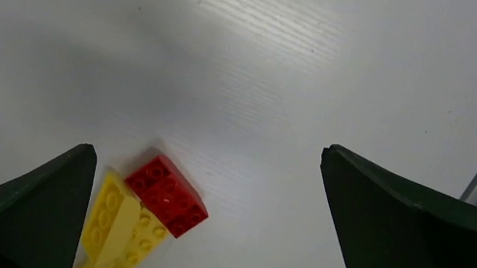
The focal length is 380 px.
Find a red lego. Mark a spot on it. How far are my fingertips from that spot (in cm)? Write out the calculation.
Where the fingertips would meet: pixel (207, 151), depth ≈ 14.9 cm
Red lego: pixel (164, 192), depth ≈ 27.5 cm
Forward = object depth − fingertip depth = 27.5 − 14.9 = 12.6 cm
Right of the fingertips ≈ -3.3 cm
Down from the fingertips ≈ 4.8 cm
Straight-line distance = √(forward² + right² + down²) = √(12.6² + (-3.3)² + 4.8²) = 13.9 cm
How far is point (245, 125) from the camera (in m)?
0.290
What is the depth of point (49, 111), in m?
0.273
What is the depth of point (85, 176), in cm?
13.7
